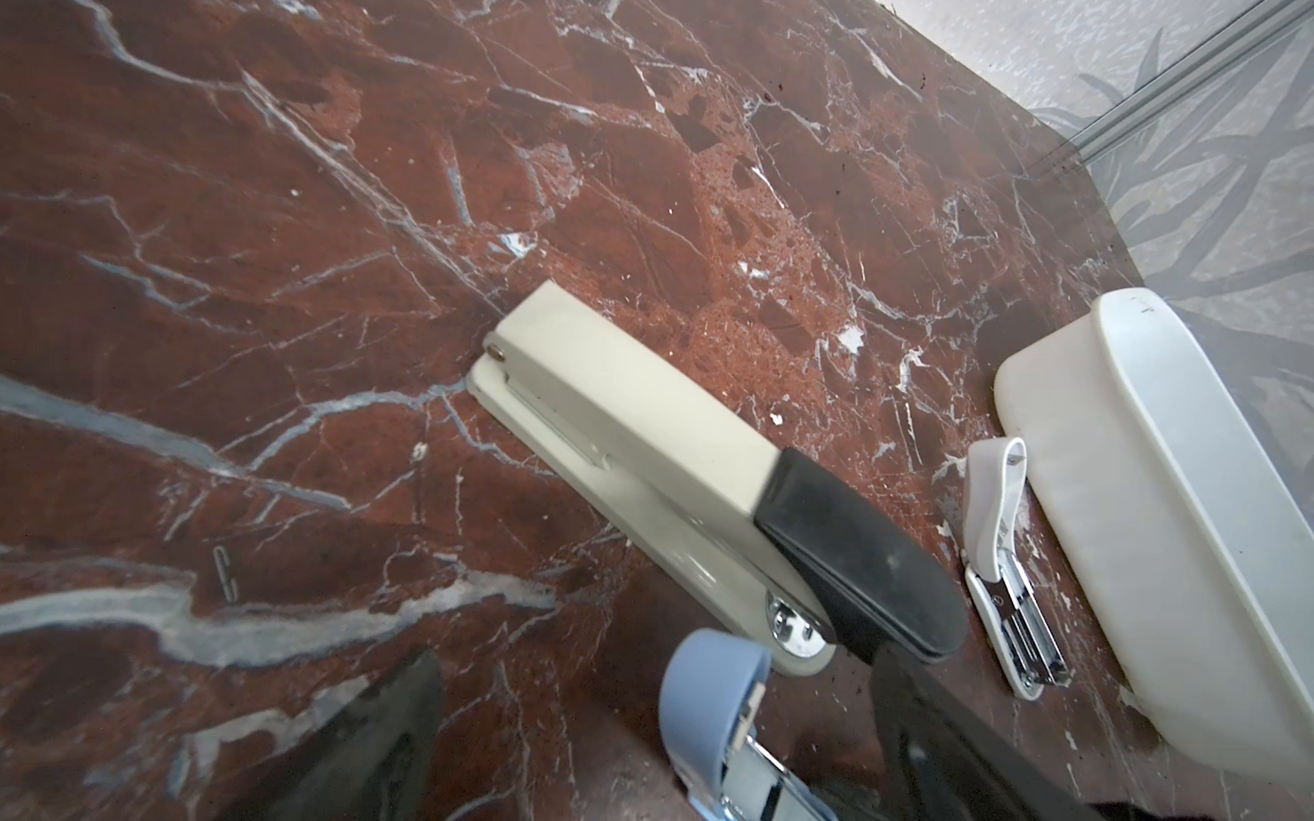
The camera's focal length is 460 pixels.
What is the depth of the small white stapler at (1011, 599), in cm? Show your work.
True size ≈ 11.3 cm
Opposite edges: (981, 441), (1031, 701)
Size in pixels = √((1031 - 981)² + (701 - 441)²) = 265 px
Depth = focal length · true size / size in pixels = 460 · 11.3 / 265 = 19.6 cm
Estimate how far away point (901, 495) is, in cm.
22.1
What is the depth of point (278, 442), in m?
0.118
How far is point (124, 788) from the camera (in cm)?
8.9
